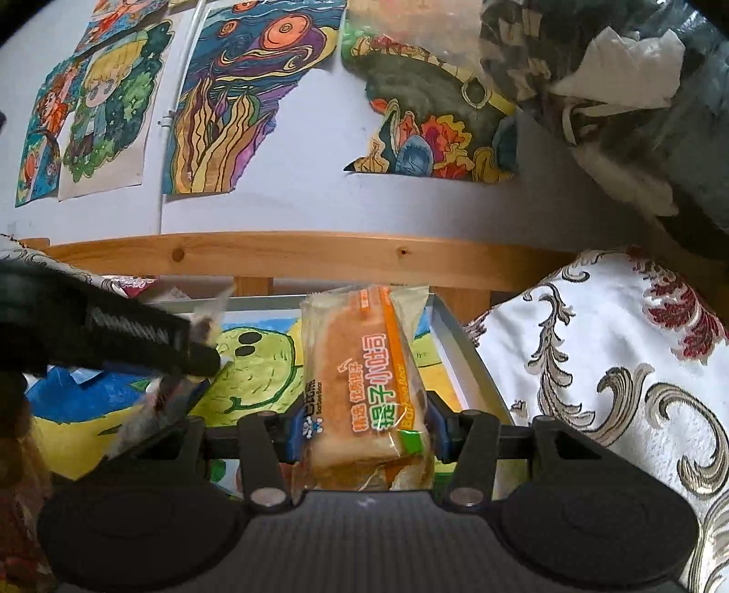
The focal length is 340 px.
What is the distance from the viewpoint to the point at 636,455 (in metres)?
0.124

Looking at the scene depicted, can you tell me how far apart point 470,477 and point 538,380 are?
183mm

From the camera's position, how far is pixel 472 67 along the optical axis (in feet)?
0.878

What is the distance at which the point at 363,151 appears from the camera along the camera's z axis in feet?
1.372

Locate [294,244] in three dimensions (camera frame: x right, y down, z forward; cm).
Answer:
(-8.6, -8.3, 37.7)

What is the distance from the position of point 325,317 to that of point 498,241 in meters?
0.354

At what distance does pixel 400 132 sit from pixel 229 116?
0.256m

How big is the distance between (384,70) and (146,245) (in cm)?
41.2

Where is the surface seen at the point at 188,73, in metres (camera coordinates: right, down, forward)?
(-0.299, -0.403, 0.390)

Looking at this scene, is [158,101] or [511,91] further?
[158,101]

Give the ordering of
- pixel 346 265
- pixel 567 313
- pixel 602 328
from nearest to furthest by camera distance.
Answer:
pixel 602 328 → pixel 567 313 → pixel 346 265

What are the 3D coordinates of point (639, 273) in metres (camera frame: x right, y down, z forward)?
(0.230, -0.037, 0.217)

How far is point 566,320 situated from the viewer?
9.22 inches

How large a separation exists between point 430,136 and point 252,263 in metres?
0.292

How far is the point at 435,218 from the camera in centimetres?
43.2

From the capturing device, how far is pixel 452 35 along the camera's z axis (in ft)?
0.807

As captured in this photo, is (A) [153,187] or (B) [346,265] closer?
(B) [346,265]

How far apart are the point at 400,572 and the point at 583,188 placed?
21.27 inches

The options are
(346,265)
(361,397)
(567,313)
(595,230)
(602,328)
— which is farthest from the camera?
(595,230)

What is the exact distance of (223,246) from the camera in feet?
1.247

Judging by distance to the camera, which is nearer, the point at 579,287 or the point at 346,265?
the point at 579,287

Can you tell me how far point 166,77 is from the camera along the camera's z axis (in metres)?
0.390

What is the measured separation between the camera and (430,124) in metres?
0.408
